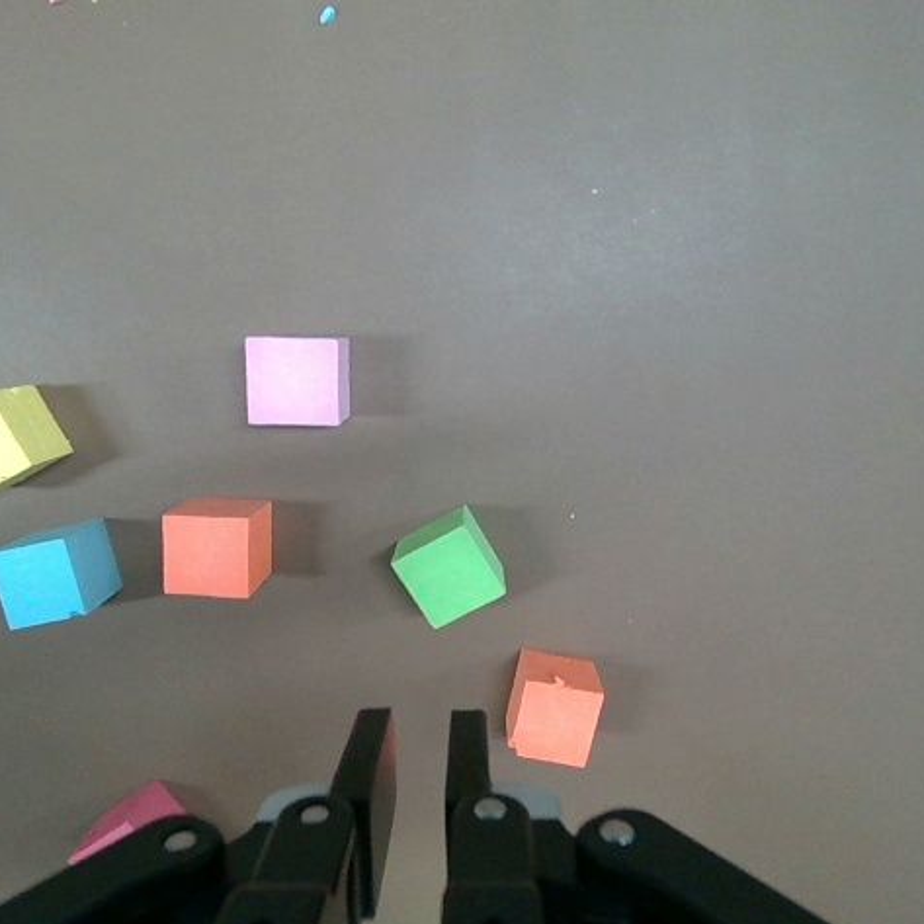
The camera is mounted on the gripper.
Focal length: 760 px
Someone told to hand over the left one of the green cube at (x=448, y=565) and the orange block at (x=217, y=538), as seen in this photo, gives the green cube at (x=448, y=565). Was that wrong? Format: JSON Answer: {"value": "yes"}
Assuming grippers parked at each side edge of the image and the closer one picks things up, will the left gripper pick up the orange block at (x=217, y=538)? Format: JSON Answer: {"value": "yes"}
